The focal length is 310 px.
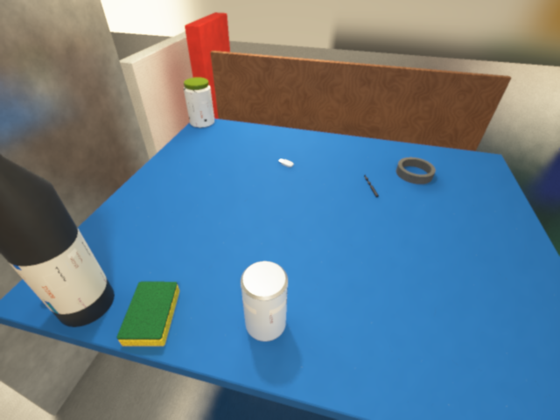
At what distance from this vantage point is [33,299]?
1.758ft

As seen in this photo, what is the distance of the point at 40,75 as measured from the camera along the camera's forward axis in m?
0.797

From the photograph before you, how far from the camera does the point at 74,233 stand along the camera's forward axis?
17.04 inches

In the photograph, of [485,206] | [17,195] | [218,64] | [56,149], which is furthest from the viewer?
[218,64]

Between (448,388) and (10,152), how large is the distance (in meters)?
1.033

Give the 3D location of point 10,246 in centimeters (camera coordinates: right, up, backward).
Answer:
(-32.6, -4.4, -37.3)

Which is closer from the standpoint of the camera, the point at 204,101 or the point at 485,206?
the point at 485,206

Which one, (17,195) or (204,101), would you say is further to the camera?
(204,101)

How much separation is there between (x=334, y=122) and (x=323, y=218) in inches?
24.77

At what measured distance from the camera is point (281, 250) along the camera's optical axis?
0.629 metres

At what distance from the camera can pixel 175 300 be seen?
1.729 ft

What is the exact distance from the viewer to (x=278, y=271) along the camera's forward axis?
1.436 ft

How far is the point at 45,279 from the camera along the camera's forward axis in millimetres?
419

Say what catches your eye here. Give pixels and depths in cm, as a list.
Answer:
- jar [199,102]: 97.2 cm
- sponge [149,314]: 48.8 cm
- can [264,300]: 40.7 cm

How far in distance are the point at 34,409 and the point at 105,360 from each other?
236 millimetres

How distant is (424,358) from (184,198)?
23.31 inches

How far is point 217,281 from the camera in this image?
22.45 inches

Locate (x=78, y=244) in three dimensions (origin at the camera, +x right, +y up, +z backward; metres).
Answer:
(-0.287, -0.049, -0.439)
